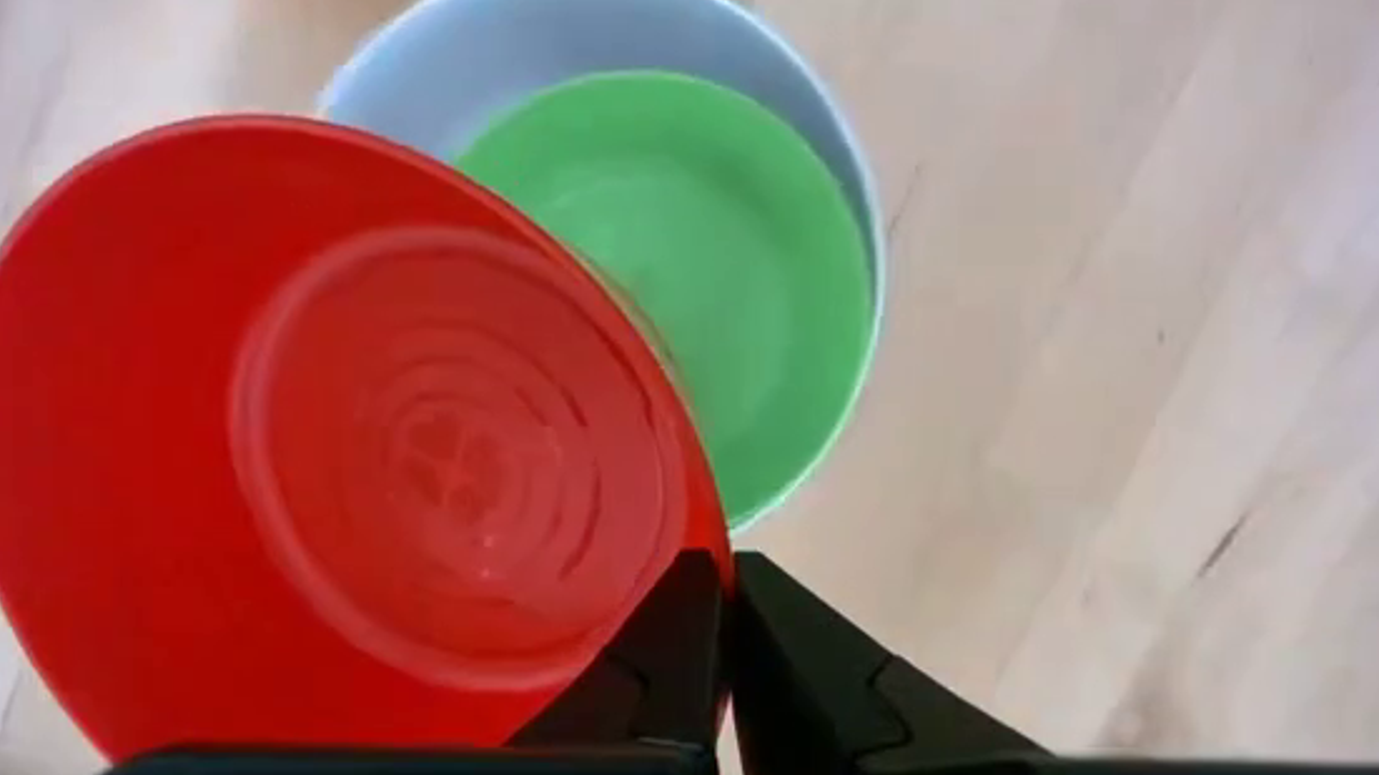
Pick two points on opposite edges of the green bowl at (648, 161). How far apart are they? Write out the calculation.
Real size ≈ 12.5 cm
Edges: (577, 81), (842, 428)
Size in the image = √((842 - 577)² + (428 - 81)²) = 437 px
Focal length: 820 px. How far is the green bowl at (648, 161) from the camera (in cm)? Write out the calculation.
Depth = focal length · real size / size in the image = 820 · 12.5 / 437 = 23.5 cm
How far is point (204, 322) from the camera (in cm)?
13.2
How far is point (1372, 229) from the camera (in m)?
0.277
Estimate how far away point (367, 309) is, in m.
0.135
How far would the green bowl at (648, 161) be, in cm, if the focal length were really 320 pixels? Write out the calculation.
Depth = focal length · real size / size in the image = 320 · 12.5 / 437 = 9.2 cm
